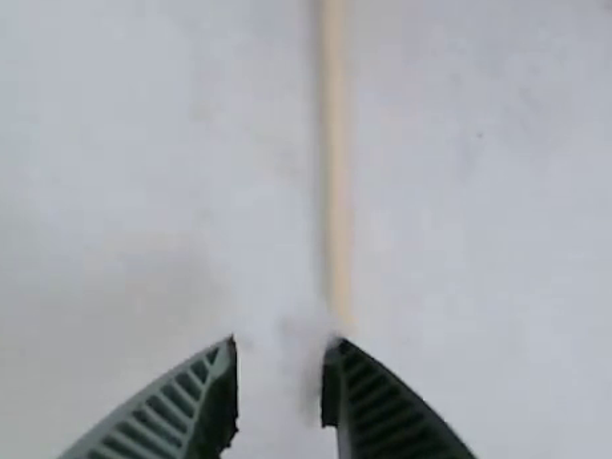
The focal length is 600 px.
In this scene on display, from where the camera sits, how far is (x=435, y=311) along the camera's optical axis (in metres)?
0.169

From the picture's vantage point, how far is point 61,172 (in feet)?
0.534

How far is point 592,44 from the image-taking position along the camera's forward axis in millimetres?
147

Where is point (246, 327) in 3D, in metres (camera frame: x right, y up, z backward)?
(-0.017, -0.028, -0.173)

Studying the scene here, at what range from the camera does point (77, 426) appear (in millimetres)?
187

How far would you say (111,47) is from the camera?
0.152 metres

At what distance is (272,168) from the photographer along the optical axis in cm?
15.9

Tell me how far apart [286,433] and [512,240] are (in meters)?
0.087

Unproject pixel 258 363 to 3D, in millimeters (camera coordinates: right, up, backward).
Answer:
(-14, -40, -177)

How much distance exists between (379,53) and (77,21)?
0.076 meters

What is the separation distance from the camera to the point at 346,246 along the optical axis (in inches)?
6.51

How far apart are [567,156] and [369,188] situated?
4.9 centimetres

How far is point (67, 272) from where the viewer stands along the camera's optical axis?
17.2 cm

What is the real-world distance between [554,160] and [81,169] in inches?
4.84

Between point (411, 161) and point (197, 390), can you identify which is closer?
point (197, 390)

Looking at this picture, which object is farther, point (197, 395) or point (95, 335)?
point (95, 335)

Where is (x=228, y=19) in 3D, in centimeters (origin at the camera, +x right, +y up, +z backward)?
(-1.9, 5.1, -14.9)

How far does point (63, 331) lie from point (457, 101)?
12.9 centimetres

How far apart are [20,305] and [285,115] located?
0.320 feet

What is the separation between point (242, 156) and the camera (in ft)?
0.521
